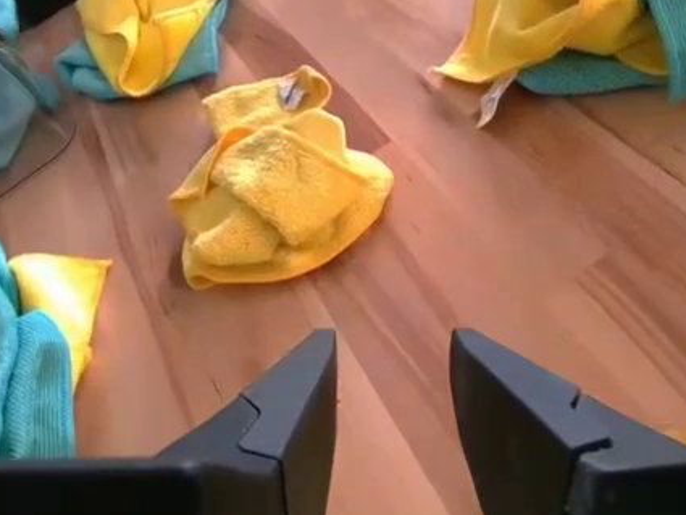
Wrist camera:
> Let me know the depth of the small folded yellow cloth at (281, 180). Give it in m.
0.278 meters.
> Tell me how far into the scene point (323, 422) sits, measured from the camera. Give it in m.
0.082 meters.
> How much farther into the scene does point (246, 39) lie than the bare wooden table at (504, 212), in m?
0.162 meters.
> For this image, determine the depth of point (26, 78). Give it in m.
0.440 meters.
